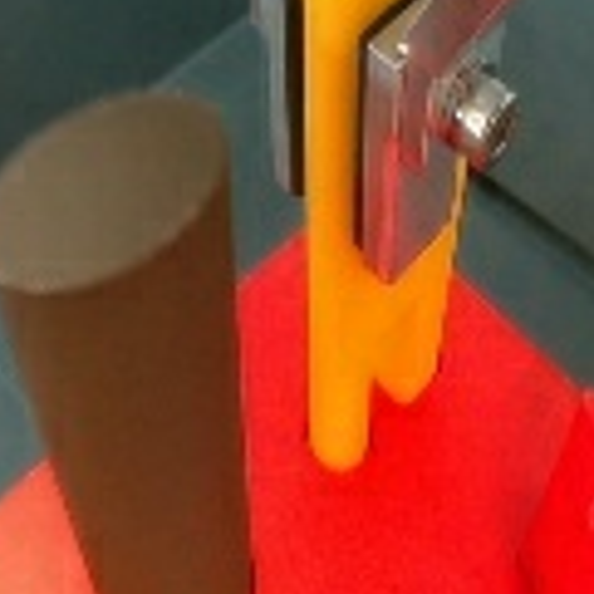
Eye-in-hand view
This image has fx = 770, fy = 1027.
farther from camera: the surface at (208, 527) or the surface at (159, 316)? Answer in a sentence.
Between the surface at (208, 527) and the surface at (159, 316), the object deeper in the scene is the surface at (208, 527).
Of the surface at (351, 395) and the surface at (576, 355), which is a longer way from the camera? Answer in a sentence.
Of the surface at (351, 395) and the surface at (576, 355), the more remote from the camera is the surface at (576, 355).
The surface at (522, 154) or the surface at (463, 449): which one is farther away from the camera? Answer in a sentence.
Of the two, the surface at (522, 154) and the surface at (463, 449), the farther is the surface at (522, 154).
